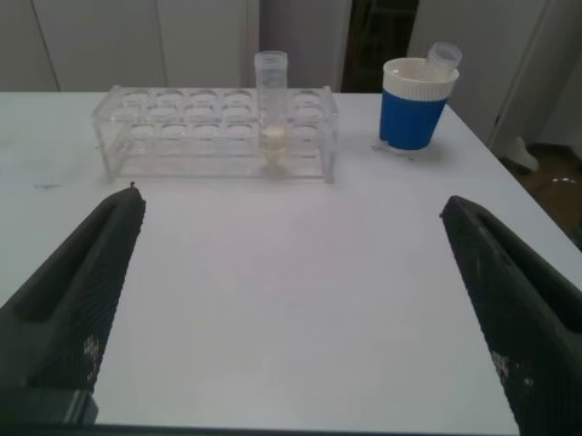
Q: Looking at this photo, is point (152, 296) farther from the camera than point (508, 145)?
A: nope
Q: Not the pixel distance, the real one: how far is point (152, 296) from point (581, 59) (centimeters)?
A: 201.0cm
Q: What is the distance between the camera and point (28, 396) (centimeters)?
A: 5.9cm
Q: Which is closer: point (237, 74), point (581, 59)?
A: point (237, 74)
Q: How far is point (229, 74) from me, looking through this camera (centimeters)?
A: 111.5cm
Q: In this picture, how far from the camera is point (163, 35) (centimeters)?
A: 125.1cm
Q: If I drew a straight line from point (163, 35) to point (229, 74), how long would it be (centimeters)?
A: 33.2cm
